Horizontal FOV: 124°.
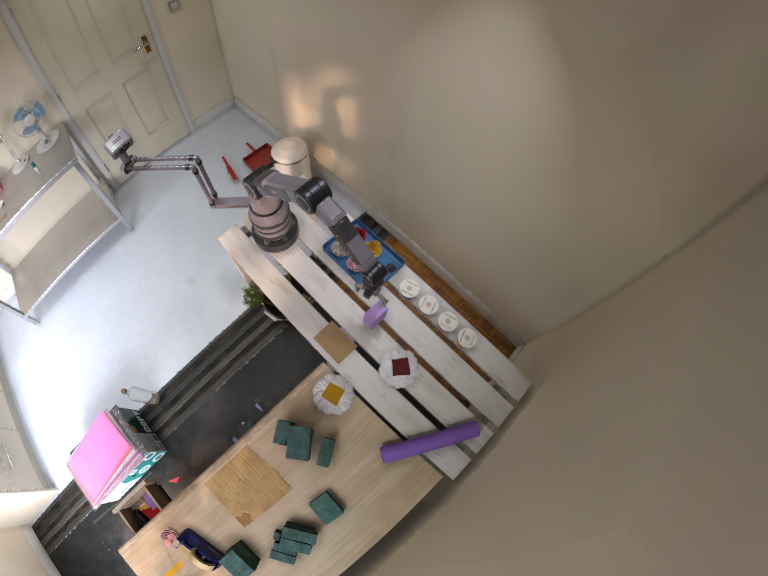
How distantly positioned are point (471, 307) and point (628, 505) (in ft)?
6.085

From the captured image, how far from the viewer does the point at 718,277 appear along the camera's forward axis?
582 millimetres

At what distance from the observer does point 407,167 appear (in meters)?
1.772

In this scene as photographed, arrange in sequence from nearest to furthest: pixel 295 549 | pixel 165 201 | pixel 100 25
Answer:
pixel 295 549 → pixel 100 25 → pixel 165 201

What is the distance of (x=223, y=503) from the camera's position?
1.042 meters

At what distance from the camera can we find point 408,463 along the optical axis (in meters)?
1.171

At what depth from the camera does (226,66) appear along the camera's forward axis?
2.400 m

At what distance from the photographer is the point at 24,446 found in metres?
1.433

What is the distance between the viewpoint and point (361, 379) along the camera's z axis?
1.275m

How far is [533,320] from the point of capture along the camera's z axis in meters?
1.849

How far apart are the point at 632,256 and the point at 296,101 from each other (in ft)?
6.899

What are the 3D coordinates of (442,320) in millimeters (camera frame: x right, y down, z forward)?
(226, 126, 1360)

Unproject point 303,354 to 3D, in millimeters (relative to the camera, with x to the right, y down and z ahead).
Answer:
(-473, 390, 2031)

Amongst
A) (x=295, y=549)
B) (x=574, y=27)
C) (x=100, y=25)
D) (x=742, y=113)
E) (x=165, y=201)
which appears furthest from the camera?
(x=165, y=201)

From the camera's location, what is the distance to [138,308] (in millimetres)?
2023

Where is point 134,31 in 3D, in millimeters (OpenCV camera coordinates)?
(-1699, -1747, 1548)

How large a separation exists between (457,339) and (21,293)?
10.274ft

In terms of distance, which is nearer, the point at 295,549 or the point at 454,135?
the point at 295,549

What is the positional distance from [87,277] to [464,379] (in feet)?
8.897

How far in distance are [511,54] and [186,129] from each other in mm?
2782

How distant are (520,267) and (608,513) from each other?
1340 millimetres

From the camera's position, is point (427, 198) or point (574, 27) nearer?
point (574, 27)
